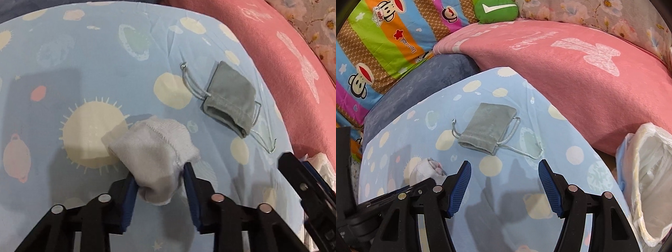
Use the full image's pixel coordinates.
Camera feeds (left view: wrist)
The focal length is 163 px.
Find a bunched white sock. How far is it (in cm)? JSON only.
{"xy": [155, 153], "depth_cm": 11.1}
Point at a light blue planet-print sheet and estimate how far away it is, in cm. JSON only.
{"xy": [53, 111], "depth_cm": 12.9}
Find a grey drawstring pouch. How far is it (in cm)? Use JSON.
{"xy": [231, 100], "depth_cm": 18.3}
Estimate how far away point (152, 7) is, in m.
0.240
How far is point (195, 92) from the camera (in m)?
0.187
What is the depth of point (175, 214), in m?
0.130
